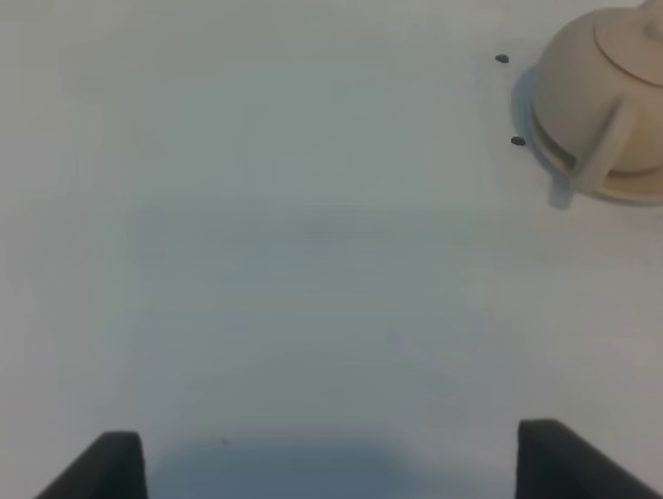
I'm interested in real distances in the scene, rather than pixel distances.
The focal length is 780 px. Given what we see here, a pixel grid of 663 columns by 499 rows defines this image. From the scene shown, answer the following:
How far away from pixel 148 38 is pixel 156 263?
0.158 meters

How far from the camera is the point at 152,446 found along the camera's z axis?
32.8cm

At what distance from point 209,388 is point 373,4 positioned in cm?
26.9

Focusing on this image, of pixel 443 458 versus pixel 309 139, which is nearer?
pixel 443 458

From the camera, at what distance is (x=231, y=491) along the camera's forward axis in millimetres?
320

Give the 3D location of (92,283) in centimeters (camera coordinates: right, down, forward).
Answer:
(-11.4, 1.6, 37.0)

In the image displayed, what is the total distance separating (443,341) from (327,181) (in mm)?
107

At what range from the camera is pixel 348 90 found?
44.9cm

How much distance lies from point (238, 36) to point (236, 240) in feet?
0.478

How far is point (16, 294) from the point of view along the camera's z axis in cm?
36.4

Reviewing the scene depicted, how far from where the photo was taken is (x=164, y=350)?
13.91 inches

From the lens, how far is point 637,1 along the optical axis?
0.502 meters

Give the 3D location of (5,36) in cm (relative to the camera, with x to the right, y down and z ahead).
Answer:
(-19.0, -12.4, 45.6)

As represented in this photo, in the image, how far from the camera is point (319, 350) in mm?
358

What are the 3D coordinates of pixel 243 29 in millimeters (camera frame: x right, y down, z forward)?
(-53, -132, 471)

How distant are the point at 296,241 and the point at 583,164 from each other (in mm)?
144

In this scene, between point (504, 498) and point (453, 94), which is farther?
point (453, 94)

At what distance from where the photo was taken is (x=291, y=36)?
469 mm

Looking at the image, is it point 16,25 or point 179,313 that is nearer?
point 179,313

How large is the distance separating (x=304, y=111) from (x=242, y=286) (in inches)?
4.65

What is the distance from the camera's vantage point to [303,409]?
13.46 inches
